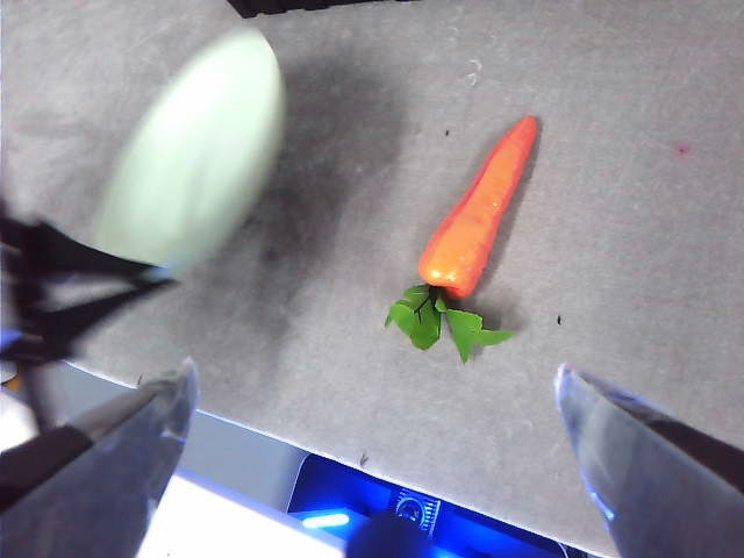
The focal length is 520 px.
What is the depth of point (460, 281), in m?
0.339
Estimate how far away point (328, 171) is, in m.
0.436
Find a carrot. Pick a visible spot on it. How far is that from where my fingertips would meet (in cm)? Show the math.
Where the fingertips would meet: pixel (380, 378), depth ≈ 13.4 cm
Carrot: pixel (453, 260), depth ≈ 34.0 cm
Forward = object depth - fingertip depth = 34.0 - 13.4 = 20.6 cm
Right of the fingertips ≈ 4.7 cm
Down from the fingertips ≈ -3.7 cm
Straight-line distance = √(forward² + right² + down²) = √(20.6² + 4.7² + (-3.7)²) = 21.5 cm
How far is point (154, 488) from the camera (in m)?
0.109
